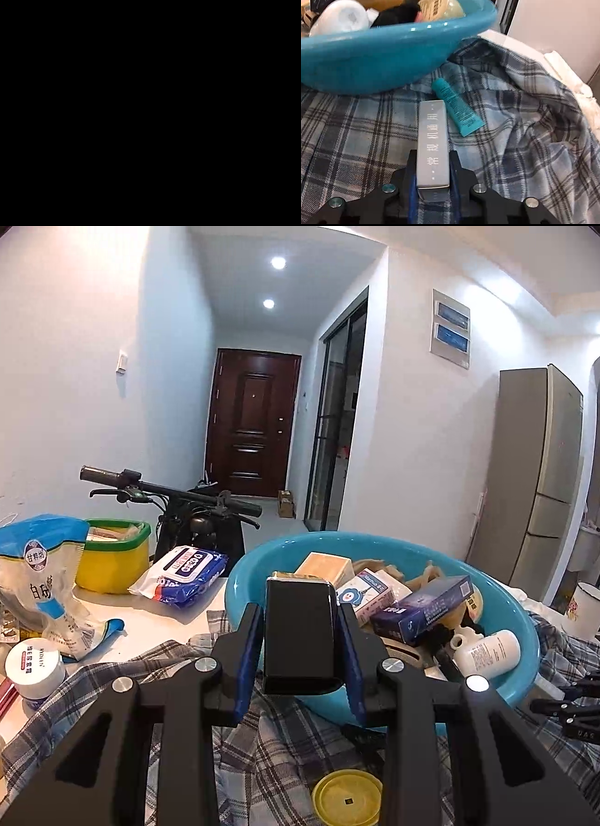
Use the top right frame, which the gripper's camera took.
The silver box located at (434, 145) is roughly 2 cm across.
